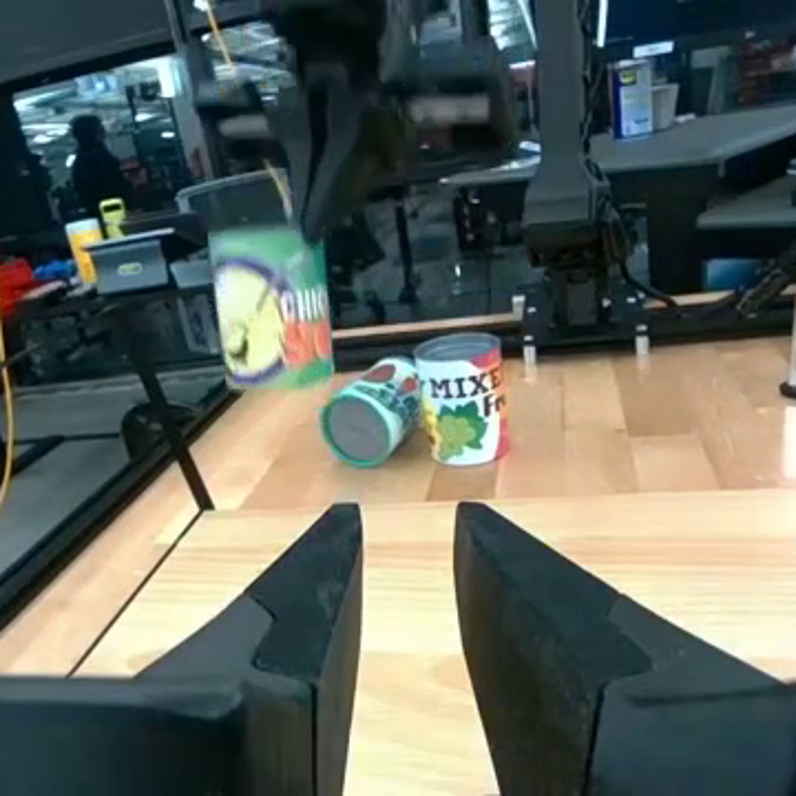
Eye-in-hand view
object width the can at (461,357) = 2.3 inches
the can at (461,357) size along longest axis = 3.9 inches
